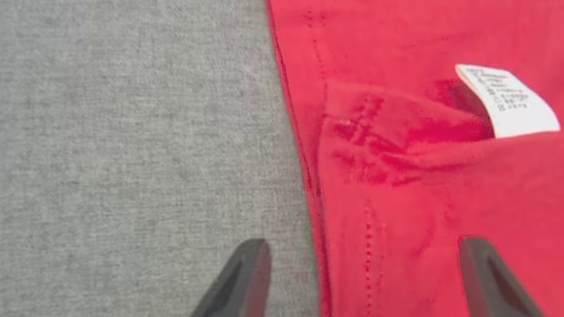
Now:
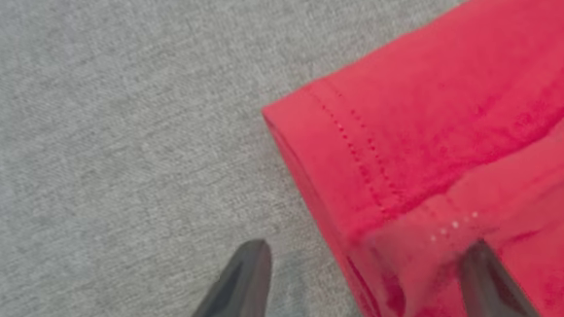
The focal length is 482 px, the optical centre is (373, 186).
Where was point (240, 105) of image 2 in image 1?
[248, 2]
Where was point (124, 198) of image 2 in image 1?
[126, 31]
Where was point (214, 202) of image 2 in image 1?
[197, 59]
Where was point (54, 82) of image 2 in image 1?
out of view
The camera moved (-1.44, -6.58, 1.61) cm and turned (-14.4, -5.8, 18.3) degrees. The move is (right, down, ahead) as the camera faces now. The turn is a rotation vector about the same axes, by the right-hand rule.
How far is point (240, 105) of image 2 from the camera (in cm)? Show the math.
Same point in image 1: (248, 2)
Lens distortion: small
Without the rotation = (248, 2) rotated by (14.4, 5.8, -18.3) degrees = (210, -96)
Parallax in y = -96 - 105 = -201 px
Pixels from centre = -96 - 186 = -282 px
Depth = (focal length · move down - pixels from centre · move ahead) / parallax = (482 · (-6.58) - (-282) · 1.61) / (-201) = (-3171.56 - (-454.02)) / (-201) = -2717.54 / (-201) = 13.5 cm
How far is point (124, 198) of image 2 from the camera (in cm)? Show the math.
Same point in image 1: (126, 31)
Lens distortion: small
Without the rotation = (126, 31) rotated by (14.4, 5.8, -18.3) degrees = (108, -16)
Parallax in y = -16 - 198 = -214 px
Pixels from centre = -16 - 186 = -202 px
Depth = (focal length · move down - pixels from centre · move ahead) / parallax = (482 · (-6.58) - (-202) · 1.61) / (-214) = (-3171.56 - (-325.22)) / (-214) = -2846.34 / (-214) = 13.3 cm
